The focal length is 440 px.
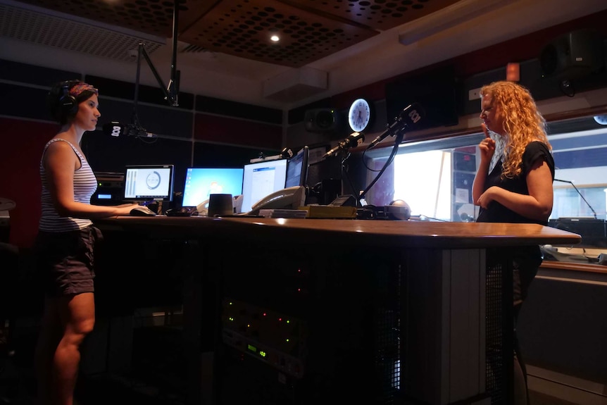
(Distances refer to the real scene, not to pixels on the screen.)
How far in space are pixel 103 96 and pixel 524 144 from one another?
3.75 m

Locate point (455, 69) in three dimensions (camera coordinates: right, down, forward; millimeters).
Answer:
(1147, -1001, 3277)

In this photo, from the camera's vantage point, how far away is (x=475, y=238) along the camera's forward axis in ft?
2.15

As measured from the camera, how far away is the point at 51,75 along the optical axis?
394cm

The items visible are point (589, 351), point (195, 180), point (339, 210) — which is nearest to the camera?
point (339, 210)

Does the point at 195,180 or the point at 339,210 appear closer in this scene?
the point at 339,210

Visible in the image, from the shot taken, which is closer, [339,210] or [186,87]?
[339,210]

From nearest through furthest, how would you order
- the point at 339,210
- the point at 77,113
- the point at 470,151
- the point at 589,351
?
the point at 339,210, the point at 77,113, the point at 589,351, the point at 470,151

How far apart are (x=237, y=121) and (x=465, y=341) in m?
4.40

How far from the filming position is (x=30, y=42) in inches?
151

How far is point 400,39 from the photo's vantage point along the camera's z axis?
348 centimetres

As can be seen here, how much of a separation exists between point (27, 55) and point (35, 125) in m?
0.63

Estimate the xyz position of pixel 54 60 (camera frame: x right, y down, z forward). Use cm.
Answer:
(-227, -129, 397)

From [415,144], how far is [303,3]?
1680 mm

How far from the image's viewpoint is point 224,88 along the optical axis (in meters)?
4.90

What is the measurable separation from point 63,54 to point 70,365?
3.33 m

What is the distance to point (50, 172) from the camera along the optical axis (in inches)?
65.4

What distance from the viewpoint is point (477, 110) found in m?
3.08

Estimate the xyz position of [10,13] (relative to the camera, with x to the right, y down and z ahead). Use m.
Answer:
(-2.15, -1.39, 3.20)

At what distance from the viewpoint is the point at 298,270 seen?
3.69 ft

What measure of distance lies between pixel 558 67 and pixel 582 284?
1.23 metres

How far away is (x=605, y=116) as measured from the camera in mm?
2512

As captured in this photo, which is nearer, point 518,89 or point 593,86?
point 518,89
